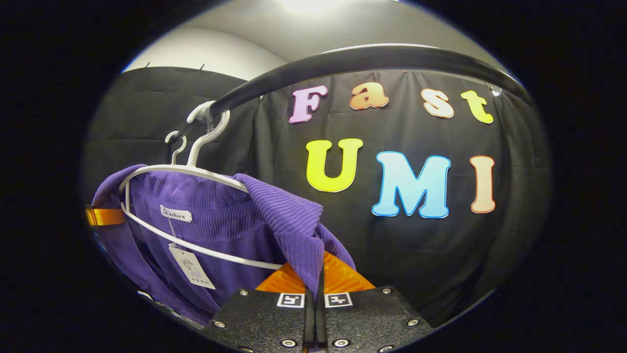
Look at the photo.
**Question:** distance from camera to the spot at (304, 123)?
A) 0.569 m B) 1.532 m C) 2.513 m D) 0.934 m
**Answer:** D

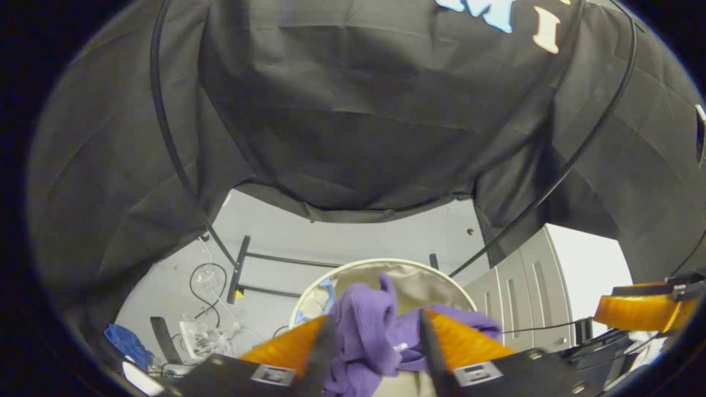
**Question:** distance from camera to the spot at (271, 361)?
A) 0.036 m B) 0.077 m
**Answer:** B

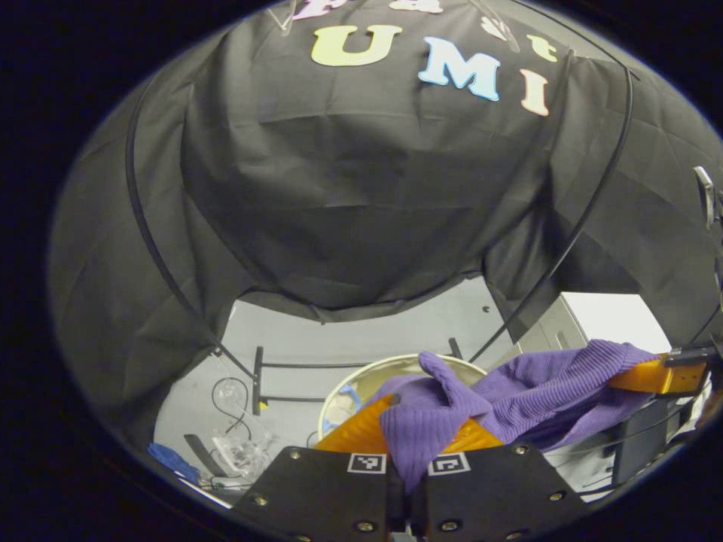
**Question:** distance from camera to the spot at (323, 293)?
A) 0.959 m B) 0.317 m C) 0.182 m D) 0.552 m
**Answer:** A

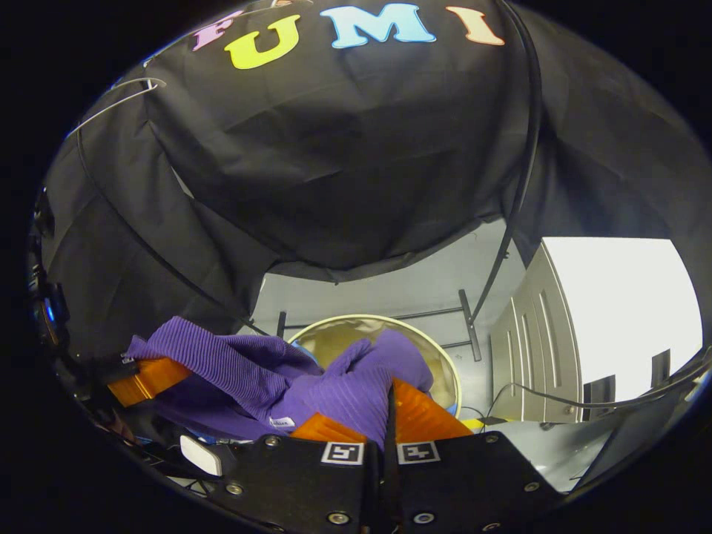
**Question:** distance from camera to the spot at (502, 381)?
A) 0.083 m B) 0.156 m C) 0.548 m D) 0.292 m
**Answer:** C

